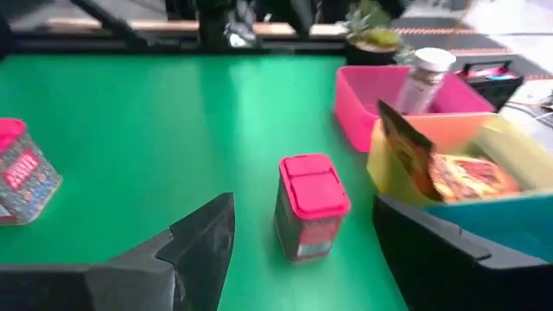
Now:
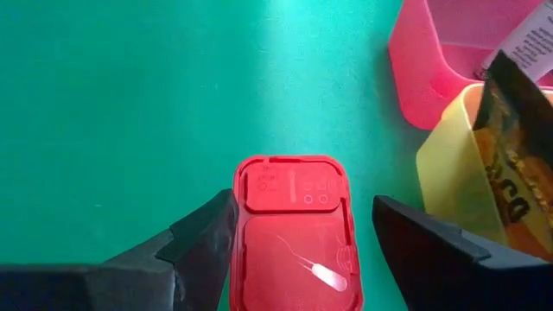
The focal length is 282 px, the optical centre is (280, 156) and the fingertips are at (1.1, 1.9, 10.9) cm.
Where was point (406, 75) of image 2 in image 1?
[348, 124]
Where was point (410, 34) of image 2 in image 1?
[344, 100]
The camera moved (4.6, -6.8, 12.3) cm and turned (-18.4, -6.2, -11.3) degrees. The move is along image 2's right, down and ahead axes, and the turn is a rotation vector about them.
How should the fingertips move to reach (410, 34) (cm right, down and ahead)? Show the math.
In image 1: (344, 100)
Lens distortion: small, but the shift is too small to rely on once the turn is undone
Depth ≈ 23.1 cm
Right of the camera ≈ 10.8 cm
Down from the camera ≈ -10.2 cm
Offset = (right, down, depth) - fingertips = (10.8, -10.2, 23.1) - (1.1, 1.9, 10.9) = (9.7, -12.1, 12.2) cm
Between the fingers? no
